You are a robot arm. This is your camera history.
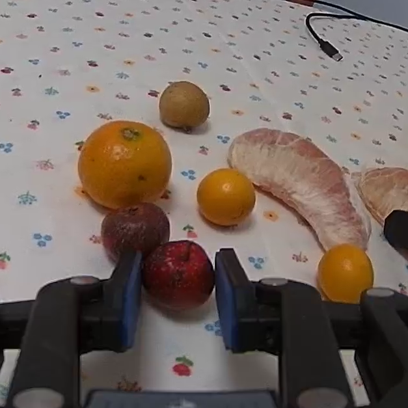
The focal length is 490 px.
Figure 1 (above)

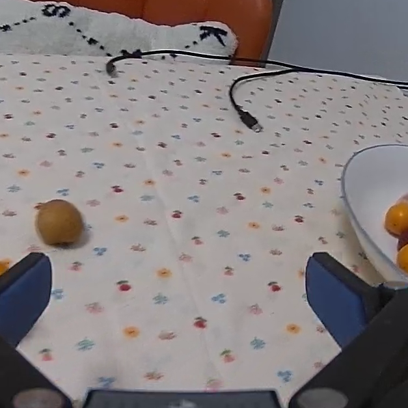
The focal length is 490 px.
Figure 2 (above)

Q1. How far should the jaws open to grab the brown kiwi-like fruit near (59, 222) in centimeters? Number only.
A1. 2.9

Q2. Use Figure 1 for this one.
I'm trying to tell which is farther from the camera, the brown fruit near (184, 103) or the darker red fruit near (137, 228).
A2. brown fruit

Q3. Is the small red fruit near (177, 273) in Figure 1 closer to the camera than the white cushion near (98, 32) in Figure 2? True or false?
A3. true

